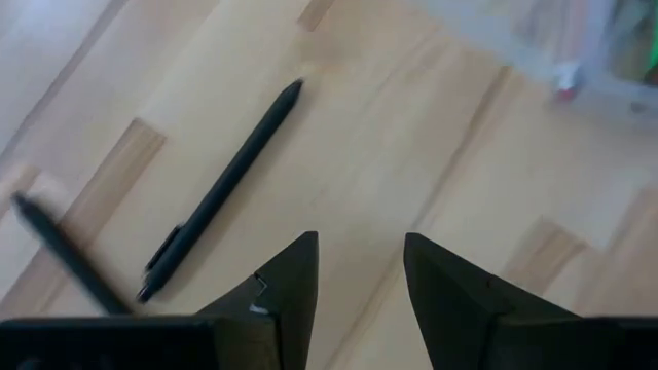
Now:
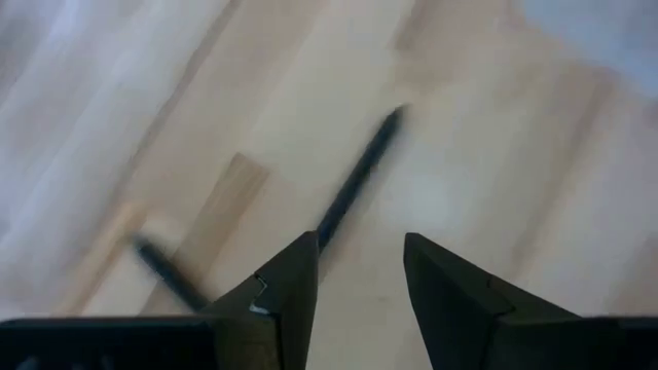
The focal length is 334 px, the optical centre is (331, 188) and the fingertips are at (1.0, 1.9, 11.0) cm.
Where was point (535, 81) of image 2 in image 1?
[433, 65]
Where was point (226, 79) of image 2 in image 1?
[131, 43]
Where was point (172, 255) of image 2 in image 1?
[60, 218]
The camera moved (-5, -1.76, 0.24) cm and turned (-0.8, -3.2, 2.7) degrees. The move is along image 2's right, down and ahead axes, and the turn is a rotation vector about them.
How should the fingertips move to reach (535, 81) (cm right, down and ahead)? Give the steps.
Match in image 1: (433, 65)
Lens distortion: small
Without the rotation = (433, 65) rotated by (0.8, 3.2, -2.7) degrees = (448, 52)
Parallax in x = 448 − 535 = -87 px
Pixels from centre = 448 − 331 = 117 px
Depth = (focal length × move right − pixels from centre × move ahead) / parallax = (334 × (-5) − 117 × 0.24) / (-87) = (-1670 − 28.08) / (-87) = -1698.08 / (-87) = 19.5 cm
Right of the camera = (x − centre x) × depth / focal length = (535 − 331) × 19.5 / 334 = 11.9 cm
Down from the camera = (y − centre y) × depth / focal length = (81 − 188) × 19.5 / 334 = -6.2 cm
Offset = (right, down, depth) − fingertips = (11.9, -6.2, 19.5) − (1.0, 1.9, 11.0) = (10.9, -8.1, 8.5) cm
Between the fingers? no
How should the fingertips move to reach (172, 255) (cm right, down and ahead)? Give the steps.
Match in image 1: (60, 218)
Lens distortion: small
Without the rotation = (60, 218) rotated by (0.8, 3.2, -2.7) degrees = (91, 224)
Parallax in x = 91 − 172 = -81 px
Pixels from centre = 91 − 331 = -240 px
Depth = (focal length × move right − pixels from centre × move ahead) / parallax = (334 × (-5) − (-240) × 0.24) / (-81) = (-1670 − (-57.6)) / (-81) = -1612.4 / (-81) = 19.9 cm
Right of the camera = (x − centre x) × depth / focal length = (172 − 331) × 19.9 / 334 = -9.5 cm
Down from the camera = (y − centre y) × depth / focal length = (255 − 188) × 19.9 / 334 = 4.0 cm
Offset = (right, down, depth) − fingertips = (-9.5, 4.0, 19.9) − (1.0, 1.9, 11.0) = (-10.5, 2.1, 8.9) cm
Between the fingers? no
